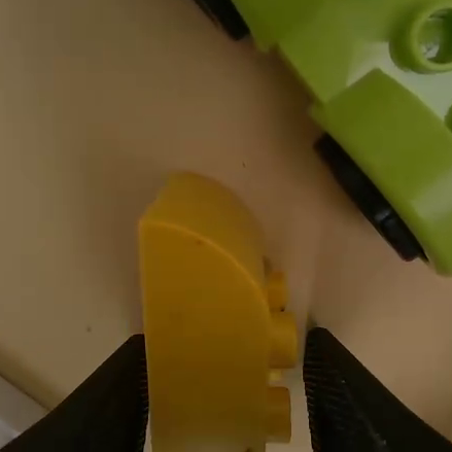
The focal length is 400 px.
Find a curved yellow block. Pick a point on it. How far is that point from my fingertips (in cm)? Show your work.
Where the fingertips would meet: pixel (229, 354), depth ≈ 9.5 cm
Curved yellow block: pixel (214, 339), depth ≈ 6.2 cm
Forward = object depth − fingertip depth = 6.2 − 9.5 = -3.3 cm
Right of the fingertips ≈ -0.2 cm
Down from the fingertips ≈ -1.4 cm
Total distance = √(forward² + right² + down²) = √((-3.3)² + (-0.2)² + (-1.4)²) = 3.6 cm
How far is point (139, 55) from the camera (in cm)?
8.1
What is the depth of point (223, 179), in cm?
8.8
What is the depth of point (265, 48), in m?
0.061
